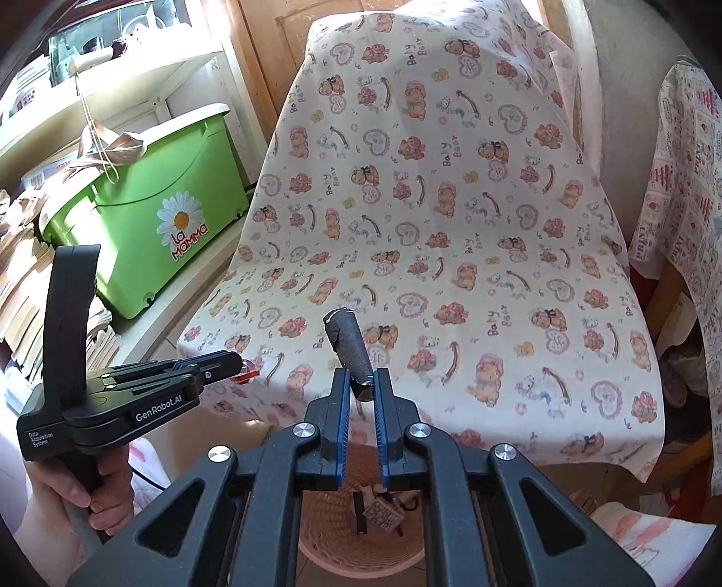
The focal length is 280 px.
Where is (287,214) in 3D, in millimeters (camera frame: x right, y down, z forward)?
(-111, -135, 394)

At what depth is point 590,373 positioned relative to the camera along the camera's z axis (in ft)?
0.54

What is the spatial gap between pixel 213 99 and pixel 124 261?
0.45m

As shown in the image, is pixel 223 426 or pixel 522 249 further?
pixel 223 426

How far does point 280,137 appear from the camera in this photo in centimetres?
31.2

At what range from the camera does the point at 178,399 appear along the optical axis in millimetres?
120

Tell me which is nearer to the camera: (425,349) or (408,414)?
(408,414)

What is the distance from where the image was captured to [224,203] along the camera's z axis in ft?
1.70

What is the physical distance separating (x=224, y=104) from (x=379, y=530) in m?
0.94

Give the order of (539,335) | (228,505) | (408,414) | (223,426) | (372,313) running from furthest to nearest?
(223,426)
(372,313)
(539,335)
(408,414)
(228,505)

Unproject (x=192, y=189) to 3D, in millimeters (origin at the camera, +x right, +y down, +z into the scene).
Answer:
(-322, -220, 428)

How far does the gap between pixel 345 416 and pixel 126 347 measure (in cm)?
44.8

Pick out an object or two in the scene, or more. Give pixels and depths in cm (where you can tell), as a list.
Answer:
- green La Mamma bin (167, 212): 38.9 cm
- dark grey rolled paper tube (350, 349): 13.3 cm
- wrapper (249, 374): 21.8 cm
- pink perforated trash basket (334, 547)

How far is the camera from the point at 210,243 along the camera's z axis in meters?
0.51

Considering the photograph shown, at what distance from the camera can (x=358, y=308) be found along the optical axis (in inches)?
11.59

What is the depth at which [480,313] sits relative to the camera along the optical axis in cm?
24.7

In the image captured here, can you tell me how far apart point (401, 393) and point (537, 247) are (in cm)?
25.4

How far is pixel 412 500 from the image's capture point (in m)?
0.46
